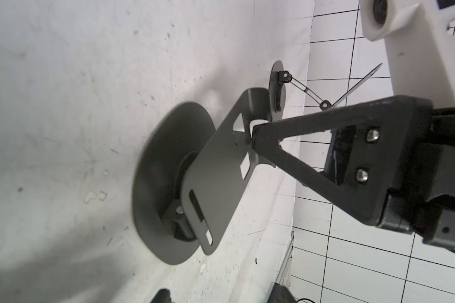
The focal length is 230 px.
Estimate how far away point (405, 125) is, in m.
0.112
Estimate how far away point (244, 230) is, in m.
0.246
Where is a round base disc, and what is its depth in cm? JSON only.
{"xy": [185, 130], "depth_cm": 12.3}
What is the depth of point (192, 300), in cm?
15.7
